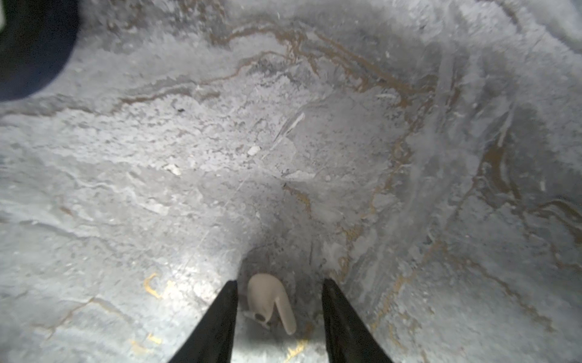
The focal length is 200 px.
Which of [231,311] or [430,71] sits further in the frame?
[430,71]

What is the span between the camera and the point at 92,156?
100 mm

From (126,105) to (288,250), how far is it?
105mm

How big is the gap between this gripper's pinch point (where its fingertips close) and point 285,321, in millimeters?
16

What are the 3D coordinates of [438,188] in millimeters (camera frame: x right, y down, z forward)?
(81, 5, 105)

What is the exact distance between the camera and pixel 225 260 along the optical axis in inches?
3.98

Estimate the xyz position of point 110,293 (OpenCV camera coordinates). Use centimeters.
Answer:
(-8.4, 5.3, 9.9)

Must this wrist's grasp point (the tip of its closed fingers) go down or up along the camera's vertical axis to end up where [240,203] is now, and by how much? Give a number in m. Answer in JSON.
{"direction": "up", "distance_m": 0.039}

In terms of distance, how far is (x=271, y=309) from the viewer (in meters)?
0.10

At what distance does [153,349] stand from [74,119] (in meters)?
0.11

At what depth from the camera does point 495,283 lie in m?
0.10

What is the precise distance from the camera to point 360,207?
0.339 feet

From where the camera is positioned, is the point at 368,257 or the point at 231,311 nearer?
the point at 231,311

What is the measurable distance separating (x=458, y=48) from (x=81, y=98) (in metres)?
0.19

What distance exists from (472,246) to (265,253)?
0.352 ft

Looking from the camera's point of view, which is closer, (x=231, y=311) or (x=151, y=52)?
(x=231, y=311)

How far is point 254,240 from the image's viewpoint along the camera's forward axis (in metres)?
0.10

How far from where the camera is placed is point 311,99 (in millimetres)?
103

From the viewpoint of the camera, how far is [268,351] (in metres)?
0.10

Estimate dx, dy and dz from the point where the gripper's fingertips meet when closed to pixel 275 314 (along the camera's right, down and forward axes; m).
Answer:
(-0.004, 0.013, 0.006)

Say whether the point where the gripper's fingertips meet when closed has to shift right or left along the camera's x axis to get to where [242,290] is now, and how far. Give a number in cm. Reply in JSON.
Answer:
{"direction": "left", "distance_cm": 2.0}

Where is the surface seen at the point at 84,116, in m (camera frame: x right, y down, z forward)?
(-0.098, -0.028, 0.100)

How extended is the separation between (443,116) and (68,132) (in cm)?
19.0

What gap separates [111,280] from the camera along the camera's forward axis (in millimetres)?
99

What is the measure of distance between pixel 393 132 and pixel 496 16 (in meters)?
0.08
